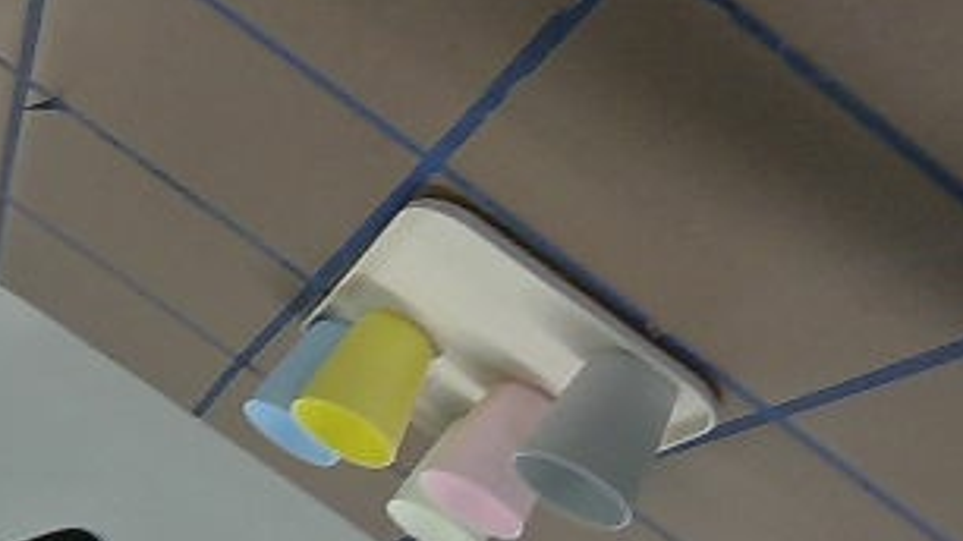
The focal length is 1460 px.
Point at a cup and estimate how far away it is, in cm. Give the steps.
Pixel: (586, 460)
Edges: (546, 415), (652, 455)
Size in the image = sqrt((652 - 546)^2 + (455 - 415)^2) = 113 px
Real size ≈ 5.3 cm
Distance from the camera = focal length * real size / size in the image = 1460 * 5.3 / 113 = 68.5 cm
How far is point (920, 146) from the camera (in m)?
0.471
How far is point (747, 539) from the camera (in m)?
0.726
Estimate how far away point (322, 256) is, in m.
0.721
